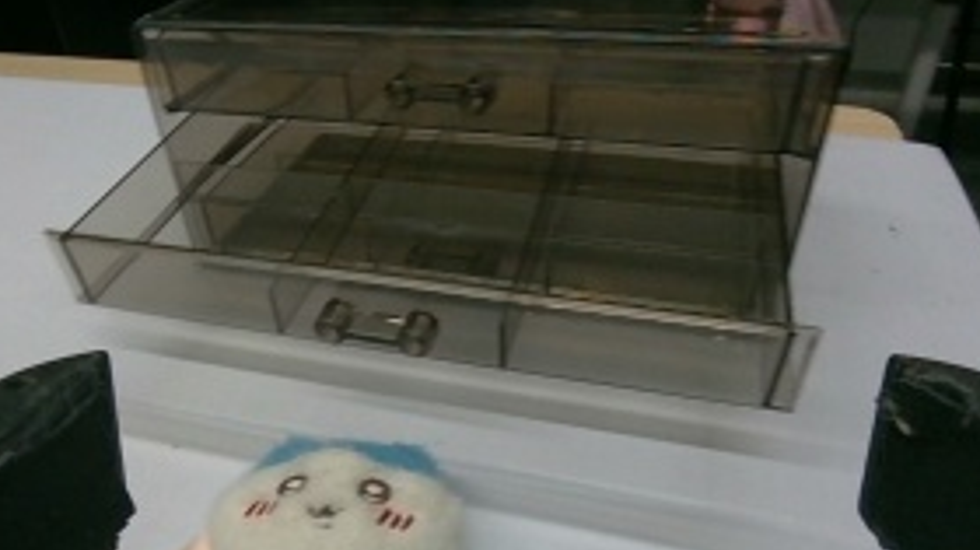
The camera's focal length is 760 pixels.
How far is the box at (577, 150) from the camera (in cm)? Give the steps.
Physical size: about 23.1 cm
Edges: (152, 97), (809, 179)
Apparent size = sqrt((809 - 152)^2 + (179 - 97)^2) = 662 px
Distance = focal length * physical size / apparent size = 760 * 23.1 / 662 = 26.5 cm
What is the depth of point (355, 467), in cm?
19.3
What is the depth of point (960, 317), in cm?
27.9
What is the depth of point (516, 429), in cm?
24.6
